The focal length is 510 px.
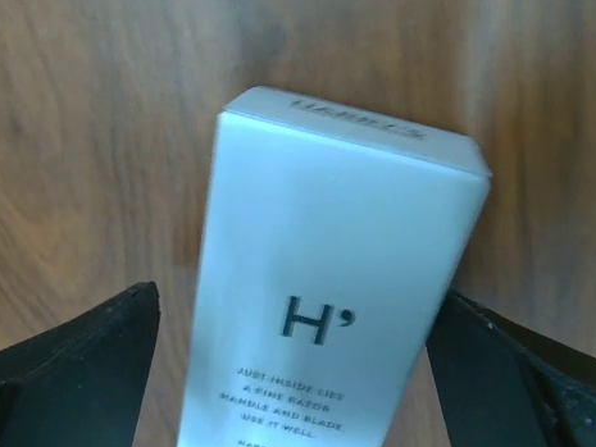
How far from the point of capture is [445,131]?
0.129m

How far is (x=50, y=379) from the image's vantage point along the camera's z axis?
0.272ft

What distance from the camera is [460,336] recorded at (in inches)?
4.59

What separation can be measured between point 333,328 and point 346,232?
2.6cm

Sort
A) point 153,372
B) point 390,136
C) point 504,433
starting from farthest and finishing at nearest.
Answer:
point 153,372 → point 390,136 → point 504,433

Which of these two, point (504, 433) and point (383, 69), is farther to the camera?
point (383, 69)

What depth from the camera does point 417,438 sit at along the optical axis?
18.0 cm

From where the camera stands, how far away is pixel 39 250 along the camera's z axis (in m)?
0.171

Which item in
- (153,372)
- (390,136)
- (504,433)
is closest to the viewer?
(504,433)

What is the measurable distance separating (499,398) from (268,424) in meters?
0.066

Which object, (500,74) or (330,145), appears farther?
(500,74)

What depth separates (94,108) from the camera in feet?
0.478

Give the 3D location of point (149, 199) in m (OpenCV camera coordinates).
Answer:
(-0.046, -0.007, 0.156)

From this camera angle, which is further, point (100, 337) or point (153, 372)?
point (153, 372)

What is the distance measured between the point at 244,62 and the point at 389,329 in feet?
0.256

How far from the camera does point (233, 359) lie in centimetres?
13.0

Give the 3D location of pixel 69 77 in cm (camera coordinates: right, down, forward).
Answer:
(-6.5, -4.2, 14.3)

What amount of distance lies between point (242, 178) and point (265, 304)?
3.2cm

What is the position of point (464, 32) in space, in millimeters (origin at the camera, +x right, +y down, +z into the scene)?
(40, -46, 122)

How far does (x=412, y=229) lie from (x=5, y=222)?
13.7 centimetres

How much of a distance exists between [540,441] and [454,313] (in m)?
0.044

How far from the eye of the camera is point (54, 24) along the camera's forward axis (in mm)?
137

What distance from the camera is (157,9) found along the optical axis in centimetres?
13.1
